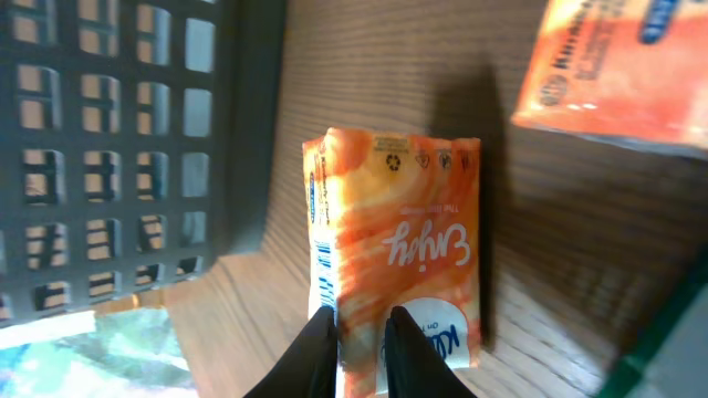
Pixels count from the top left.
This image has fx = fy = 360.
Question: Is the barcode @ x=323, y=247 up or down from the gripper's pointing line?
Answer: up

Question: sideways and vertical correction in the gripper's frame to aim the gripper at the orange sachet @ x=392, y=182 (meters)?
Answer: 0.010 m to the right, 0.035 m up

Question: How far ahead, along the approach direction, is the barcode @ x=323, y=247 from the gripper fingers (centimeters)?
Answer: 0.6 cm

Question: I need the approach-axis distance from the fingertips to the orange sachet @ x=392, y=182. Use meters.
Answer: 0.014 m

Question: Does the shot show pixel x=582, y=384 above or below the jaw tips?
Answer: below

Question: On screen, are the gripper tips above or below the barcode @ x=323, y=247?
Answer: below

